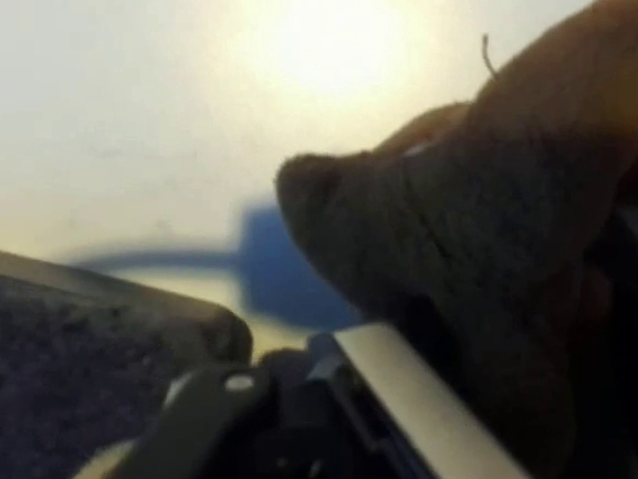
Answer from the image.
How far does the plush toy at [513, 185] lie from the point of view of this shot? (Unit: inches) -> ~4.4 inches.
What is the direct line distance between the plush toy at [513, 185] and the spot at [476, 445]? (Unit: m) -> ~0.037 metres.
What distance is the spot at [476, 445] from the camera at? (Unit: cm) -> ~9.5 centimetres.
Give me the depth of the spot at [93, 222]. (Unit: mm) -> ~191 millimetres.
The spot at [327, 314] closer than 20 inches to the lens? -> Yes.
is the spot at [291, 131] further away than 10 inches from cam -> No.
